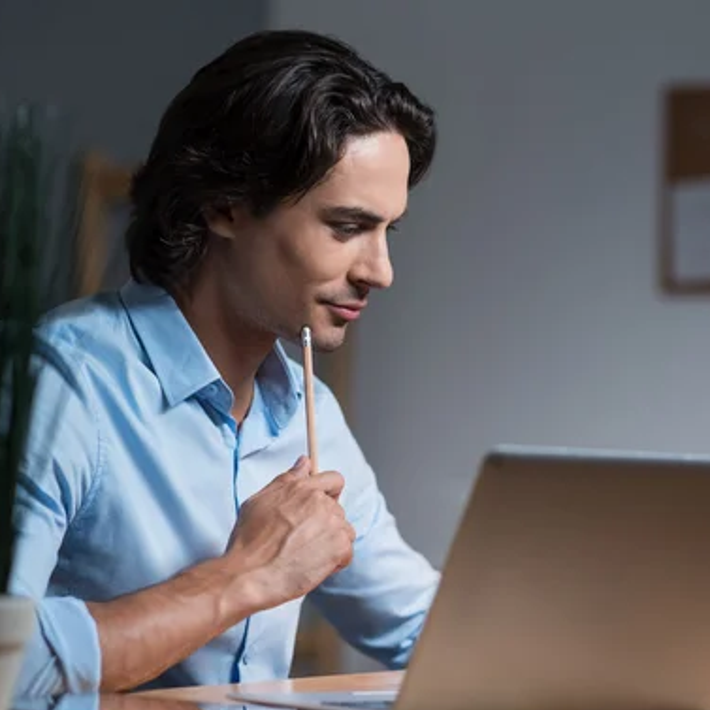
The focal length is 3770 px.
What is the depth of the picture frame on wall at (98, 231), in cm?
766.5
